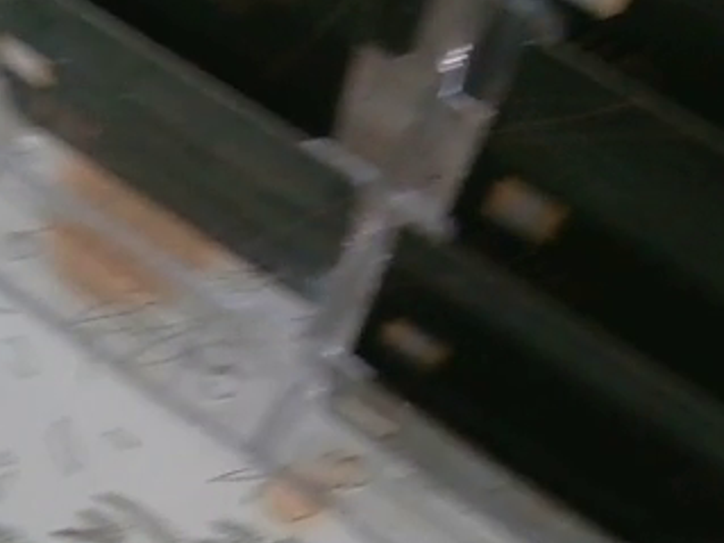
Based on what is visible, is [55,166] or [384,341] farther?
[55,166]

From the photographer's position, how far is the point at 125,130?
0.166 meters

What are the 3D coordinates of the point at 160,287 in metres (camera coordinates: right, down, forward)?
(-0.049, 0.004, 0.211)

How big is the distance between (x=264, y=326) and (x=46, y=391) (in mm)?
55

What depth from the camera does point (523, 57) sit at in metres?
0.124

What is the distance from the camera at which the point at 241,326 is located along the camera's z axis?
0.682ft

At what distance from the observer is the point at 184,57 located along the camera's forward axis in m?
0.154

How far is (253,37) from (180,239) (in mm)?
80

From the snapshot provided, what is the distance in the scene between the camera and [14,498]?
0.667 ft

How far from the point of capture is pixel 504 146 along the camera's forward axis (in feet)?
0.441

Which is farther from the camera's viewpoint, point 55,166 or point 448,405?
point 55,166

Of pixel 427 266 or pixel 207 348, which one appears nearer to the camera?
pixel 427 266

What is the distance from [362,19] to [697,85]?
0.048m

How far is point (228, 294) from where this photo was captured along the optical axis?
20.9 cm

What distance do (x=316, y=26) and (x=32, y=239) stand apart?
11.1 cm

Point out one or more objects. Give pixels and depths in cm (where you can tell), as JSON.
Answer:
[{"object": "clear stand", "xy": [366, 210]}, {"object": "credit cards", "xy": [672, 141], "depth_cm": 12.1}]

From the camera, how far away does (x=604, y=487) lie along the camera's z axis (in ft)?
0.508

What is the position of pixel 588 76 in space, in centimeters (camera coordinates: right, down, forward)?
(3.0, -2.5, 12.0)
